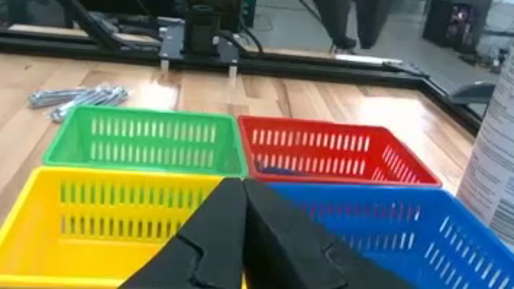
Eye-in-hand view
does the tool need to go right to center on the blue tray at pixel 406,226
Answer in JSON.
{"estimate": true}
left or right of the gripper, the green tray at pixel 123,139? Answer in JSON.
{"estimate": "left"}
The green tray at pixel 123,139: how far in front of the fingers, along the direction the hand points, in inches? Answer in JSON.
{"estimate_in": 12.3}
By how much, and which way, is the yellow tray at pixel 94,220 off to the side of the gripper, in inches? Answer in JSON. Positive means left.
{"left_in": 3.6}
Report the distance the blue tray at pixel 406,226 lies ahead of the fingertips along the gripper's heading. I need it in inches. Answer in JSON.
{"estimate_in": 8.3}
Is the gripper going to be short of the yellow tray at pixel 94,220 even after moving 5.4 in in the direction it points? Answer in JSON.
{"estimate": true}
